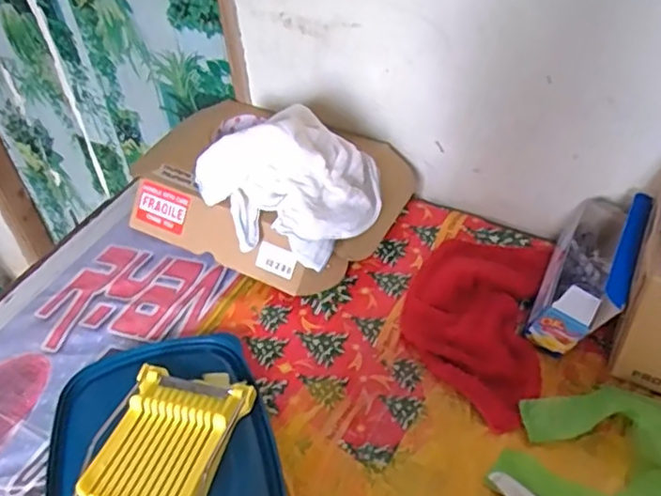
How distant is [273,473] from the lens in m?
0.60

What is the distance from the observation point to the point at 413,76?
0.78 meters

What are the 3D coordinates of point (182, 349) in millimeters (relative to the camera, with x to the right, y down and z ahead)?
(-167, 115, 703)

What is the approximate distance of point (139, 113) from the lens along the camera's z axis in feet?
4.00

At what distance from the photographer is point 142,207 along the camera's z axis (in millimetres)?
825

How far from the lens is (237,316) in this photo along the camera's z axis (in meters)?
0.75

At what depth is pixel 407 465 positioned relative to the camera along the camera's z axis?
0.60 meters

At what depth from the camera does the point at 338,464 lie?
608 mm

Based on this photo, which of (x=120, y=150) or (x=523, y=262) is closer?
(x=523, y=262)

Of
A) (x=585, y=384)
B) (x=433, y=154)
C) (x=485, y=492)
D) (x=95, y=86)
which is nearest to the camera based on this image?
(x=485, y=492)

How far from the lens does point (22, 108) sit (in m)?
1.43

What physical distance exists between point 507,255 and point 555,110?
179mm

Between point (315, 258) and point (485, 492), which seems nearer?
point (485, 492)

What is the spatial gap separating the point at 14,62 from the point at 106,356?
0.94m

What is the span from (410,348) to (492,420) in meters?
0.12

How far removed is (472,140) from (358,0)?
0.719ft

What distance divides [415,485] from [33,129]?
4.175 feet

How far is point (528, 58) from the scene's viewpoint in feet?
2.27

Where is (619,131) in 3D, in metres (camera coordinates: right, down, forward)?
(0.310, -0.126, 0.693)

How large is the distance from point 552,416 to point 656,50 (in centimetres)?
36.7

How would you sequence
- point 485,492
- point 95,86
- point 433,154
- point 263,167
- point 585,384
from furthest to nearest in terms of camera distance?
point 95,86 > point 433,154 > point 263,167 > point 585,384 > point 485,492

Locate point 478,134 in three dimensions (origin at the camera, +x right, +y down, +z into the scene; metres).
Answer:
(0.181, -0.139, 0.782)
